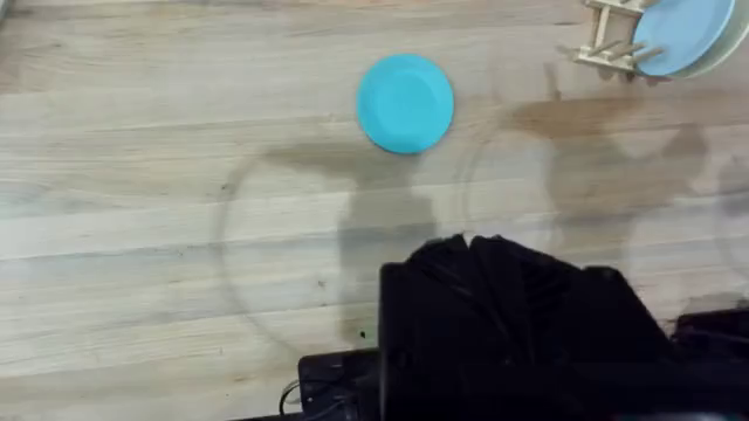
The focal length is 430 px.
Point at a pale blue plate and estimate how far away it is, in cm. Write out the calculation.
Location: (404, 95)
Endpoints: (405, 54), (405, 153)
Span in pixels = 153 - 54 = 99 px
Actual span ~ 11.6 cm
Depth = focal length * actual span / span in pixels = 430 * 11.6 / 99 = 50.4 cm
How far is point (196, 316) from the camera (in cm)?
51.2
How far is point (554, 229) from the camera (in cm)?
53.9
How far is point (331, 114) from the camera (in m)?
0.50
